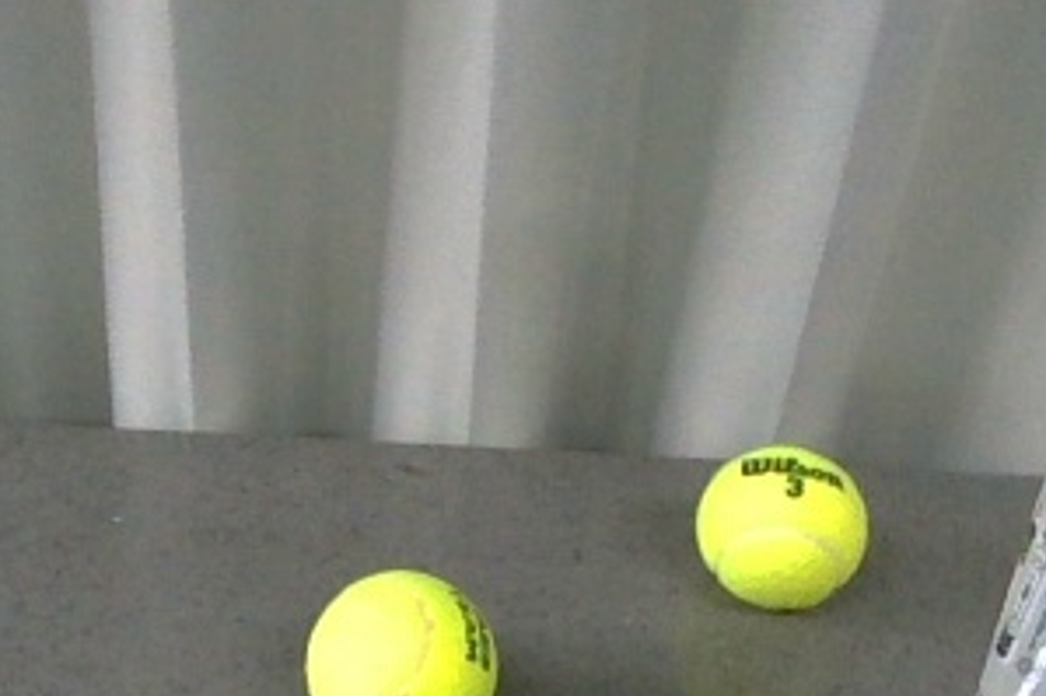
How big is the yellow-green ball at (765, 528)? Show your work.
Actual span ≈ 6.7 cm
Opposite edges: (697, 528), (865, 528)
Span in pixels = 865 - 697 = 168 px
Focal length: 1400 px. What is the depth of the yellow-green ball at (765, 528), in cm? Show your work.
Depth = focal length × actual span / span in pixels = 1400 × 6.7 / 168 = 55.8 cm
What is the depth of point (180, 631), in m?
0.56
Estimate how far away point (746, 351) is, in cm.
67.8
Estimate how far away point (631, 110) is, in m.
0.63
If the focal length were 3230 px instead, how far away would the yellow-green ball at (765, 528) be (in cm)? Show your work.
Depth = focal length × actual span / span in pixels = 3230 × 6.7 / 168 = 128.8 cm
